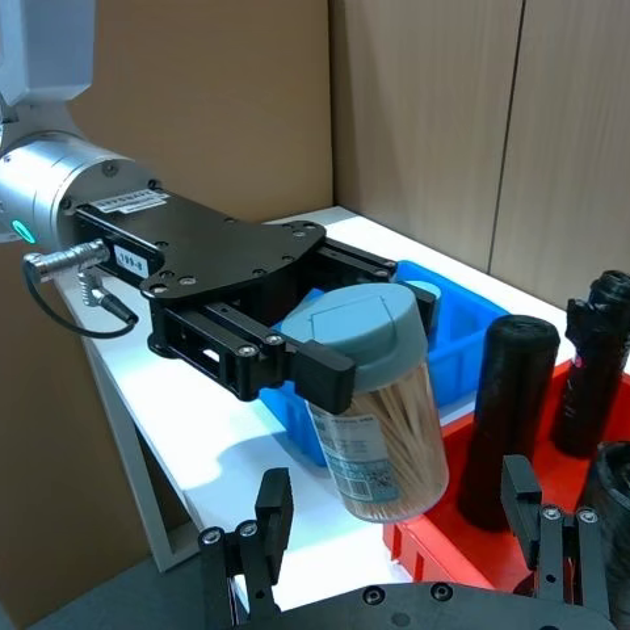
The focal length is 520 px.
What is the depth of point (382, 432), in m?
0.179
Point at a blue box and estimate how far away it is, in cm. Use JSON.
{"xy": [467, 314], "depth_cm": 55.0}
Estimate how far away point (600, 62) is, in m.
0.538
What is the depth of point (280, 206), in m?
0.920
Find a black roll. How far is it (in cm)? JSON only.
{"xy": [520, 344], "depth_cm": 30.2}
